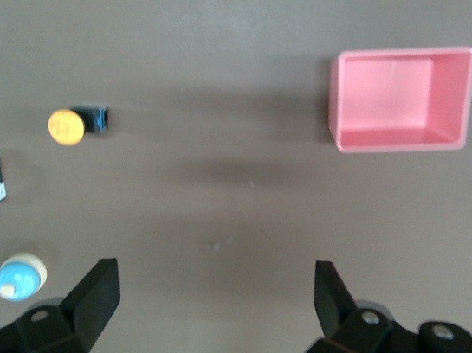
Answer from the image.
For the pink box at (401,144), what's the left/right correction for the gripper?
=> Right: 198 mm.
How far from the camera would you say the pink box at (401,144) is?
=> 389 mm.
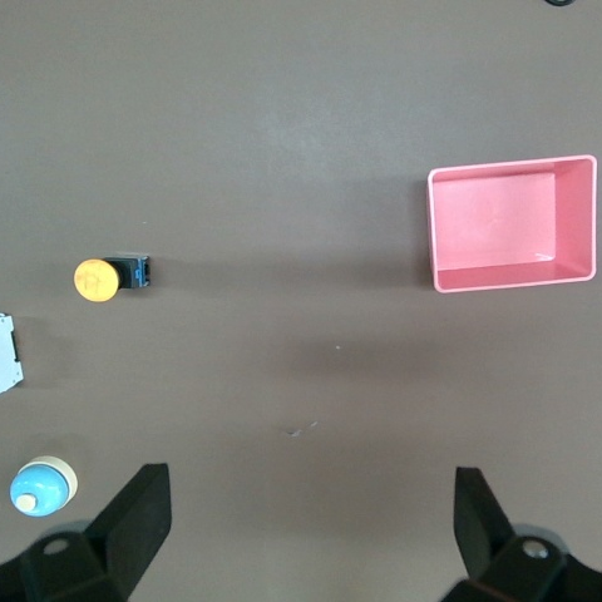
For the pink-red box at (514,223), what's the left/right correction for the gripper?
=> Right: 181 mm.
How far from the camera would you say the pink-red box at (514,223) is?
=> 489 mm.
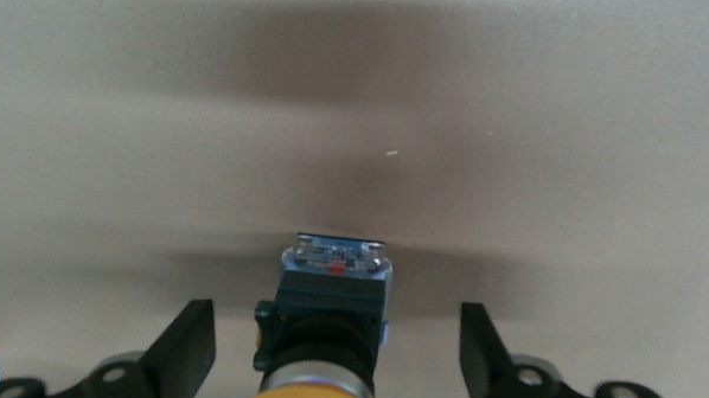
How far from the camera would you say the yellow button at (332,307) is?
=> 131 mm.
